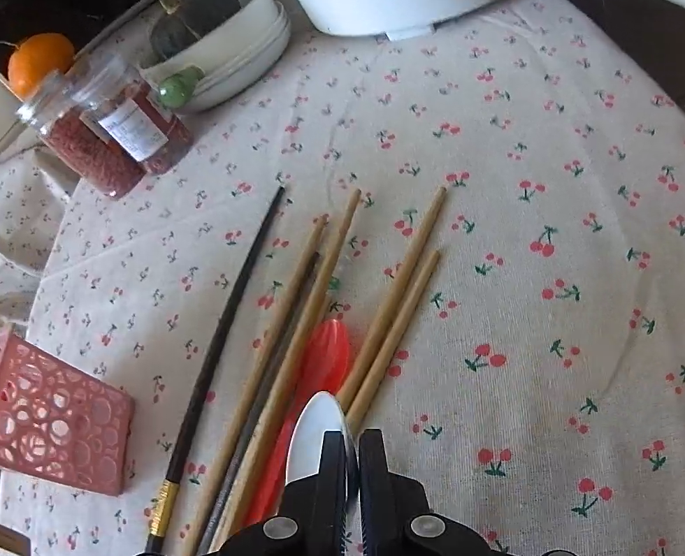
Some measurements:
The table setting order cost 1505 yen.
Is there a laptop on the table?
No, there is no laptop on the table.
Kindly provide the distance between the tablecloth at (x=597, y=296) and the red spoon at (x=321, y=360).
12.9 cm.
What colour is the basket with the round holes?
Pink
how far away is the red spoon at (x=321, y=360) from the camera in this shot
19.5 cm.
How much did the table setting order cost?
1505 yen
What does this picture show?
A black gripper is over a table with a cherry-print cloth, where chopsticks and spoons lie near a pink basket, two jars and some dishes.
